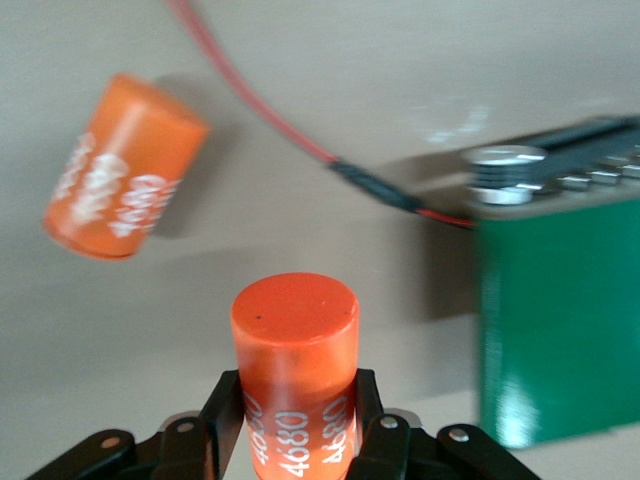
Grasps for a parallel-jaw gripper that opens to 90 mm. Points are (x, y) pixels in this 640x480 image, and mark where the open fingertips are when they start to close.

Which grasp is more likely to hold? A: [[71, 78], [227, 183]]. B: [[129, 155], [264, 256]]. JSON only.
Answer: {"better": "A", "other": "finger_hits_object"}

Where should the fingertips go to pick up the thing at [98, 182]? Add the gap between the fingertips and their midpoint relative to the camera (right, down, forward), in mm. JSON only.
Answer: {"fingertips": [[70, 130], [193, 202]], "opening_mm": 67, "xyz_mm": [-97, -39, 200]}

